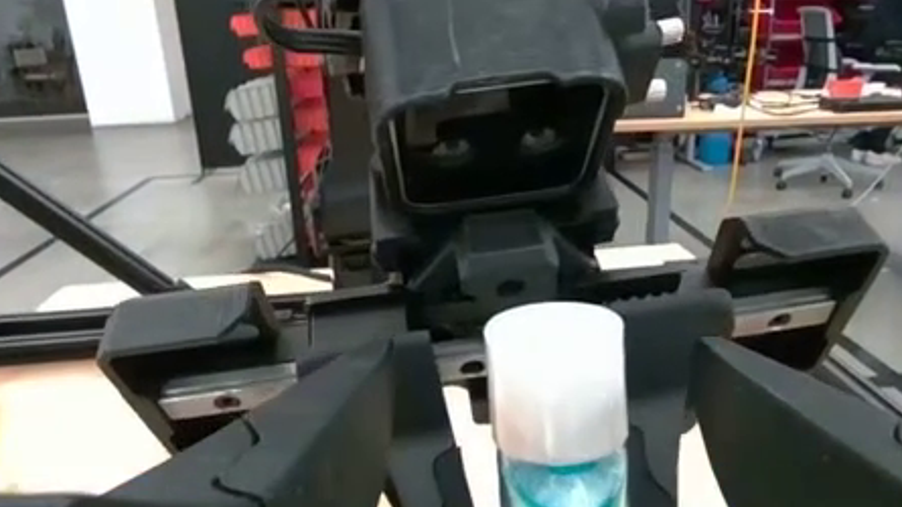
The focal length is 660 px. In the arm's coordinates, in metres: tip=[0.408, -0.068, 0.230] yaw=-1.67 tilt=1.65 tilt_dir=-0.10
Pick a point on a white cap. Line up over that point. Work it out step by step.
White cap: at (554, 341)
Spot straight below the gripper: (543, 361)
Offset right in the picture: about 0.002 m
Offset up in the picture: about -0.006 m (as if seen from straight overhead; perspective puts the point's pixel above the landing spot)
Picture right, in the arm's axes = (cos(yaw), sin(yaw)) = (cos(-1.67), sin(-1.67)) = (-0.099, -0.995)
Picture up, in the arm's axes = (-sin(yaw), cos(yaw)) = (0.995, -0.099)
Move = offset right * picture right + offset up * picture up = 0.002 * (-0.099, -0.995) + (-0.006) * (0.995, -0.099) = (-0.006, -0.001) m
Goal = tip + move = (0.408, -0.068) + (-0.006, -0.001) = (0.402, -0.069) m
Length of the move = sqrt((-0.006)^2 + (-0.001)^2) = 0.006 m
Already lined up (within 0.02 m)? 0.006 < 0.02, so yes
